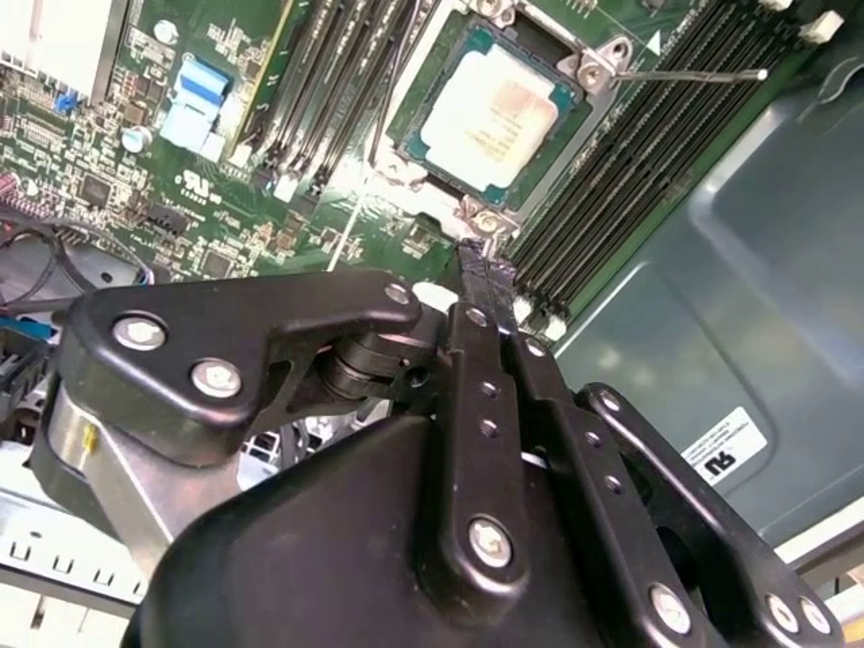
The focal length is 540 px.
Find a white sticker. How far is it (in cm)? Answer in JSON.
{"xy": [733, 442], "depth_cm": 15.9}
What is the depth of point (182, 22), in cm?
19.6
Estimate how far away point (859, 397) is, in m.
0.133
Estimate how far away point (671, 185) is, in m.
0.224
